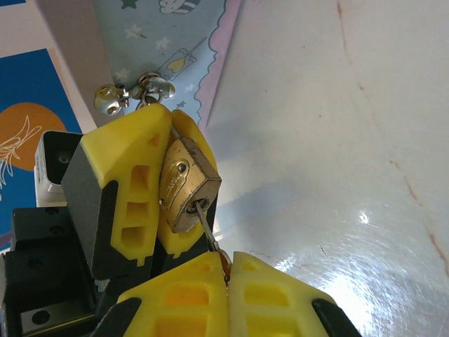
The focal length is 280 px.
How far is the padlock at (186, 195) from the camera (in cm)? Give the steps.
Actual span ≈ 3.5 cm
Edge pixels: (178, 233), (198, 146)
Span in pixels = √((198 − 178)² + (233 − 146)²) = 89 px
Distance = focal length × actual span ÷ span in pixels = 280 × 3.5 ÷ 89 = 11.0 cm
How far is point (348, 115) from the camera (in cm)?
9.0
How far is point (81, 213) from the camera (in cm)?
11.3
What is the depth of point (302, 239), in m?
0.149
